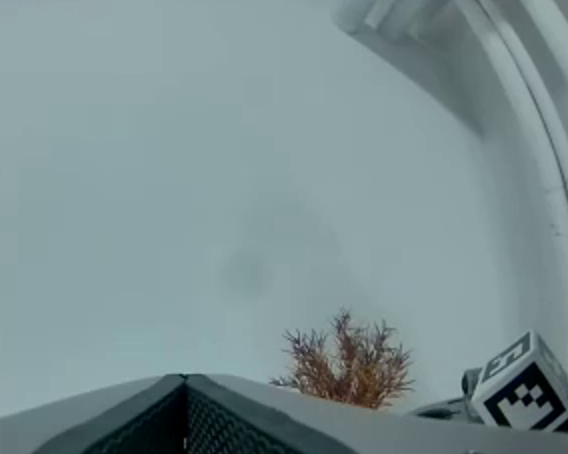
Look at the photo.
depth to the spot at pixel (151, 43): 81.5cm
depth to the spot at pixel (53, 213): 59.4cm
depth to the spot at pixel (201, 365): 63.7cm
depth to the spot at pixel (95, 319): 57.6cm
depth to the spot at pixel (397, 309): 84.4cm
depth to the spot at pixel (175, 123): 76.5cm
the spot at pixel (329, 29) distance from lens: 107.7cm
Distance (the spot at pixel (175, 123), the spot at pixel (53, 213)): 41.0cm
